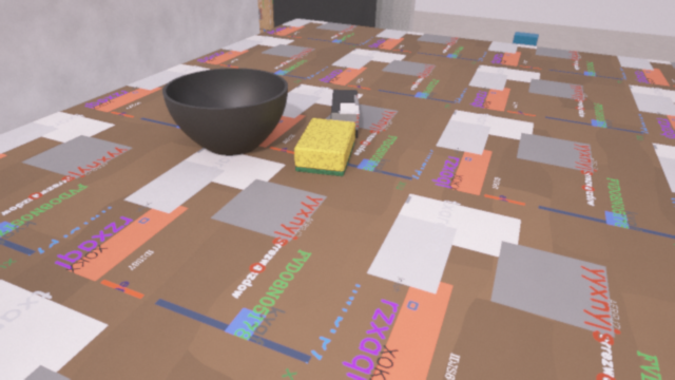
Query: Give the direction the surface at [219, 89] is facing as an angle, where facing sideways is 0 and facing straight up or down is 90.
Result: About 18°.
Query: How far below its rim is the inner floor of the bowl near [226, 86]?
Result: About 0.073 meters.
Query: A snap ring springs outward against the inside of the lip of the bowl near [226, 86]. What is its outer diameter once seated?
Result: About 0.135 meters.
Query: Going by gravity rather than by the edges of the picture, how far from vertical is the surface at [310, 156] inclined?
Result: About 1°.
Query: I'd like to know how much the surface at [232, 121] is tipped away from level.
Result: About 79°.
